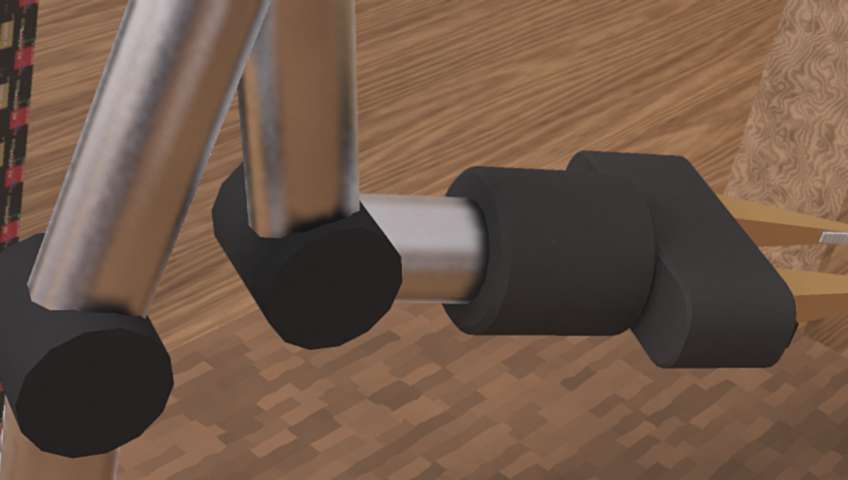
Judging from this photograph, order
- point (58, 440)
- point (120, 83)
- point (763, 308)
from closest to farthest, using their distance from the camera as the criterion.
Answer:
1. point (120, 83)
2. point (58, 440)
3. point (763, 308)

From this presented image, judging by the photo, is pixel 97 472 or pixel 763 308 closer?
pixel 97 472

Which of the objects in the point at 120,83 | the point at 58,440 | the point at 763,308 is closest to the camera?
the point at 120,83

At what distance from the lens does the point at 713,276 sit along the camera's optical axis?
2.354 ft

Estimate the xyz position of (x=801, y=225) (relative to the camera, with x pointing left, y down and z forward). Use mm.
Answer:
(-173, -7, 808)

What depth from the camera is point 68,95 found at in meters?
2.751

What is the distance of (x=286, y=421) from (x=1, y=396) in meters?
1.206

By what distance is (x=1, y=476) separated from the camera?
2.144 ft

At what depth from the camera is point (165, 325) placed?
7.515ft

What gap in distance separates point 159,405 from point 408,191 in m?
2.080

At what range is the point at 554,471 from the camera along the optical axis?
0.898 meters

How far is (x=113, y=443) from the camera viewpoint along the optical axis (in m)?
0.628

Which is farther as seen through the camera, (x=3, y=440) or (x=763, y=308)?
(x=763, y=308)

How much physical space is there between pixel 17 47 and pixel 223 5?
1.269m

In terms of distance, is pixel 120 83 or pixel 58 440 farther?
pixel 58 440

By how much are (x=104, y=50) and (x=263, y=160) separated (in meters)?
2.327

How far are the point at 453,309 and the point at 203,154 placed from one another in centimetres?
17.5

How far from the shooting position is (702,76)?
3.265m

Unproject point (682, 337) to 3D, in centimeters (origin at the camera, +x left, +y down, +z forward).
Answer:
(-10.3, 3.9, 70.6)

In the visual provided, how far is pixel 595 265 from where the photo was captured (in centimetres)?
70.9

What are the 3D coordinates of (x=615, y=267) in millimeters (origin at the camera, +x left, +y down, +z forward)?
(-77, 11, 713)

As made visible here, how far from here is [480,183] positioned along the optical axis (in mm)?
713

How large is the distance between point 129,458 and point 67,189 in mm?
275
